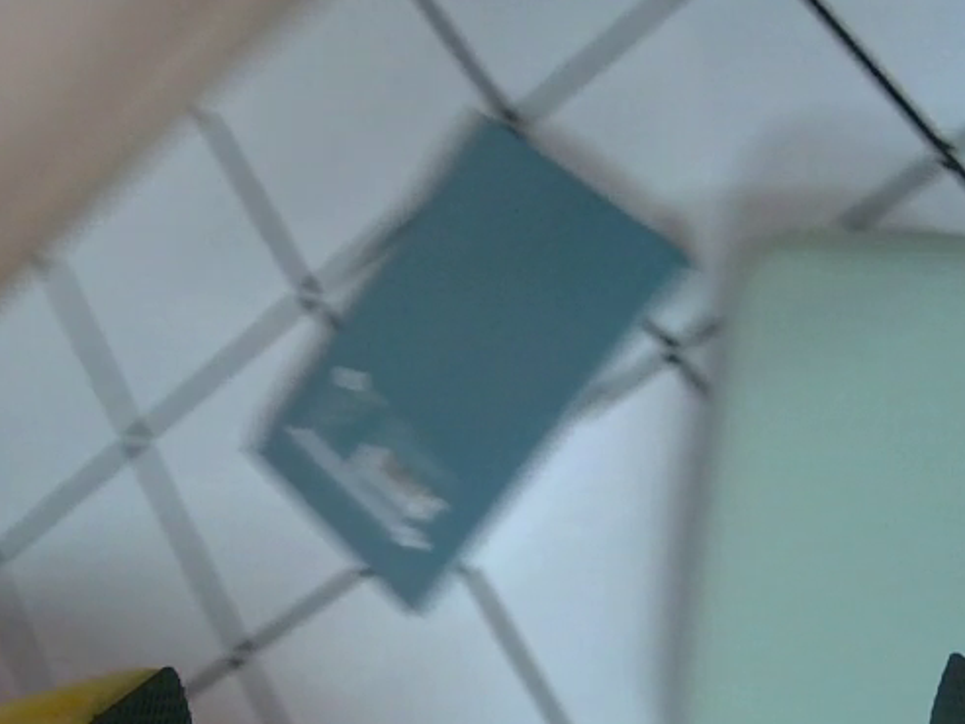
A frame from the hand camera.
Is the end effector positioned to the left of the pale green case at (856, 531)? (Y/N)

Y

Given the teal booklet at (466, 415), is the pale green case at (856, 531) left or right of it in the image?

Right

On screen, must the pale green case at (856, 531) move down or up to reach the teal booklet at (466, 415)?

Up

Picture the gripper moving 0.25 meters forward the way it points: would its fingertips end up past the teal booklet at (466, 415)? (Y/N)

Y

